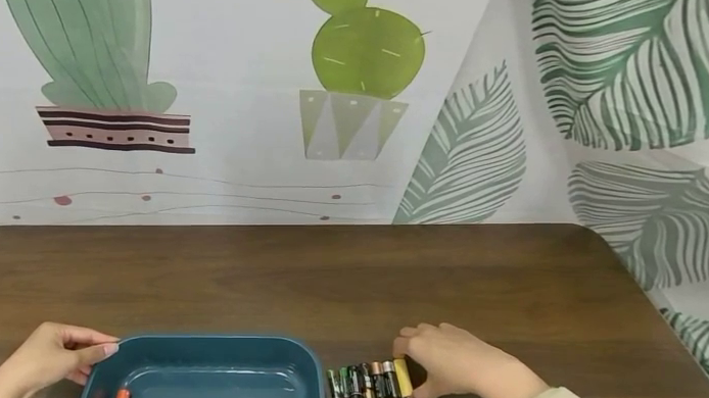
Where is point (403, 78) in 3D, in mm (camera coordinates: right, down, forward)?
(52, -150, 549)

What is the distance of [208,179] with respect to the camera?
656 millimetres

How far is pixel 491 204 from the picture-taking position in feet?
2.533

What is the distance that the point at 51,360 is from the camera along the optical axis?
419 millimetres

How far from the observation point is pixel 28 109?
1.801ft

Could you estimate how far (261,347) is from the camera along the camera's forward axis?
546 mm

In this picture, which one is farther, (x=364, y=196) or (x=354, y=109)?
(x=364, y=196)

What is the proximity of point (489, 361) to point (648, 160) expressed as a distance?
0.987ft

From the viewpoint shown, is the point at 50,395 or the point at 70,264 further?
the point at 70,264

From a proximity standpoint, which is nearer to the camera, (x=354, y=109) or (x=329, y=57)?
(x=329, y=57)

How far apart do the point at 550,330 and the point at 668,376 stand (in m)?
0.124

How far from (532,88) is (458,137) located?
103 millimetres

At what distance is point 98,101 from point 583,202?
689mm

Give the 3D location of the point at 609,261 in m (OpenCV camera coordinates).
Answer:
(0.363, 0.100, 0.772)

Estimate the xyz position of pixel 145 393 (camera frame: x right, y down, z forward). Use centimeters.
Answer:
(-23.2, 24.2, 51.1)

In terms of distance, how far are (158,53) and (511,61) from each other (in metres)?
0.399

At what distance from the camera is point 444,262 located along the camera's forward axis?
74.0cm

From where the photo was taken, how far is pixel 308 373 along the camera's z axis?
537 millimetres

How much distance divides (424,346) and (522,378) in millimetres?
92

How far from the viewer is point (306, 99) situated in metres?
0.566

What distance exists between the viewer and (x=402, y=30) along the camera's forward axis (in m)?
0.505
